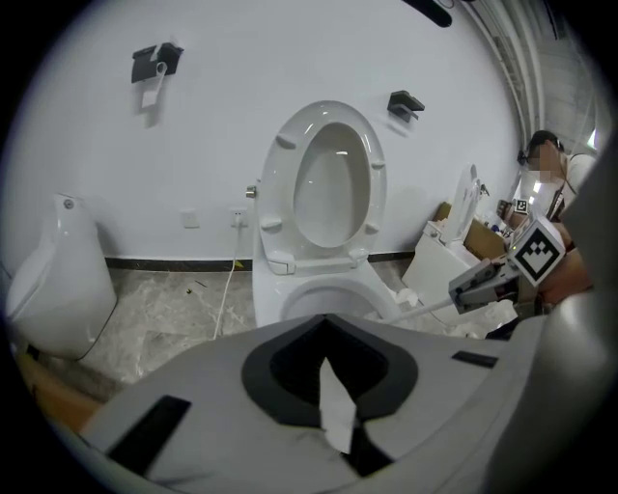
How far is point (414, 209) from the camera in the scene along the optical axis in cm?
95.8

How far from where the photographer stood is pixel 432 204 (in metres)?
0.98

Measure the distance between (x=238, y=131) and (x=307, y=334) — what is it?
2.201 ft

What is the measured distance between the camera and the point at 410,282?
926 mm

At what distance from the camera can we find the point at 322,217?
404 millimetres

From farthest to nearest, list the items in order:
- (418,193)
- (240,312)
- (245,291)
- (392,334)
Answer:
(418,193)
(245,291)
(240,312)
(392,334)

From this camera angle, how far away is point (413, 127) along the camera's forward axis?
23.56 inches

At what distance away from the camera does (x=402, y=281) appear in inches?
39.94

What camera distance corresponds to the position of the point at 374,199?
0.38 m

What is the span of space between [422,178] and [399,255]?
0.69 m

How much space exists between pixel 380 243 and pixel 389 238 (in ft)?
0.27

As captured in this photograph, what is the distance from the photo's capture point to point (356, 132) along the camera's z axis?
0.30 meters

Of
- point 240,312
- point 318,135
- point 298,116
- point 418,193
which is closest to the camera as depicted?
point 298,116

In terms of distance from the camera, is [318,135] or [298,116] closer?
[298,116]

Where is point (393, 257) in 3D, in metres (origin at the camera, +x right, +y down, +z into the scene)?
(0.673, 0.120, 1.200)

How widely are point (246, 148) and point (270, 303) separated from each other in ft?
1.88

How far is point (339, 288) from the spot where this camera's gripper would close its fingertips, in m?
0.34

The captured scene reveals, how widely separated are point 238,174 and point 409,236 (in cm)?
128.8

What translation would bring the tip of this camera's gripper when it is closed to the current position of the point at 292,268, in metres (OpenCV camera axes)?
(-0.072, 0.011, 0.253)

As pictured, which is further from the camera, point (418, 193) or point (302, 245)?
point (418, 193)

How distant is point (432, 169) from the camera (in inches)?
31.16

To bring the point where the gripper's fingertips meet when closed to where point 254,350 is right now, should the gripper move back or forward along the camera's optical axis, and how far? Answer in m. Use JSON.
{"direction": "back", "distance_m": 0.051}

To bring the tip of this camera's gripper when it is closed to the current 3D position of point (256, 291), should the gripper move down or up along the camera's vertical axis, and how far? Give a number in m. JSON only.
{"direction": "down", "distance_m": 0.060}

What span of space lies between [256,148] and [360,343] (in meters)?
0.67

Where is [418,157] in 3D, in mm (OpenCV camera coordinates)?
(628, -535, 718)

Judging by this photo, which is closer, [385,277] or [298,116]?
[298,116]

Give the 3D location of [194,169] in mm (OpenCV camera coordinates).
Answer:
(-503, -305, 452)
